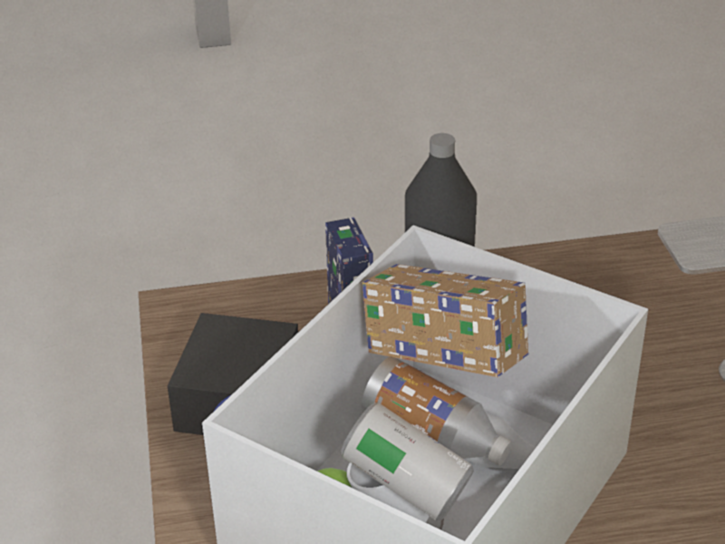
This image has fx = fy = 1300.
depth of the can at pixel (407, 461)
Measure in metres. Digits only. 1.27
What's the length of the vector from the spot at (564, 306) to the bottle at pixel (436, 411)? Measure in metres. Digits only. 0.20
What's the camera's distance to the spot at (517, 272)? Measure in metres. Digits only. 1.48
Distance from camera: which is greater, the bottle at pixel (436, 411) or the spot at (74, 136)? spot at (74, 136)
In the actual world, the can at pixel (407, 461) is how far from the spot at (419, 412)? Measure in metres. Digits only. 0.12
